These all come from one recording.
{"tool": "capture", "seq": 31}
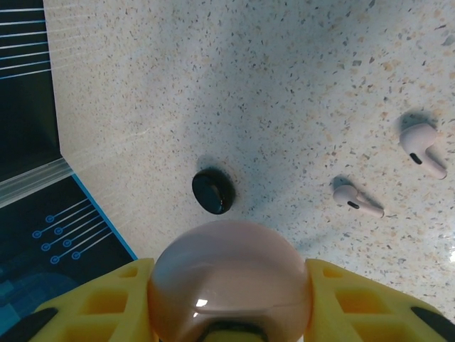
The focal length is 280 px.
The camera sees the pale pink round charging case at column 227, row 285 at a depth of 6.7 cm.
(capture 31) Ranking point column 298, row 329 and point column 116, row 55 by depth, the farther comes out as point column 116, row 55.
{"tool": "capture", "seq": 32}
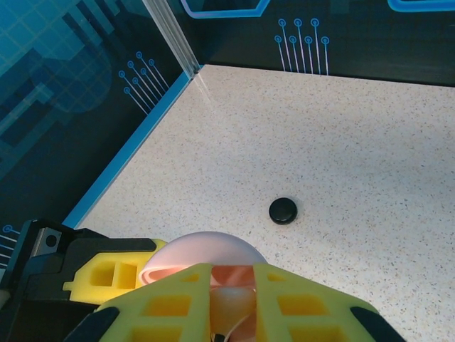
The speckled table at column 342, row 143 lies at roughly 52.8 cm from the camera.
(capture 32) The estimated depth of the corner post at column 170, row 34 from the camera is 78.1 cm.
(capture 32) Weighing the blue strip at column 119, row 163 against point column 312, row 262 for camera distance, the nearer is point column 312, row 262.
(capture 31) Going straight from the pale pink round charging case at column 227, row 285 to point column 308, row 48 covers 15.0 cm.
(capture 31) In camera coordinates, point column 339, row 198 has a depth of 18.6 cm.
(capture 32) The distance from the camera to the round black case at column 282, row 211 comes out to 47.7 cm.
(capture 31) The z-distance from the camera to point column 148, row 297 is 7.3 cm.
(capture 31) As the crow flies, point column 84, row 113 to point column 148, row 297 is 45.7 cm.
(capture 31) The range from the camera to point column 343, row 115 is 17.1 cm.
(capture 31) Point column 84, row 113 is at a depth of 45.4 cm.
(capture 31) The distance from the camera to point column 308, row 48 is 16.7 cm.
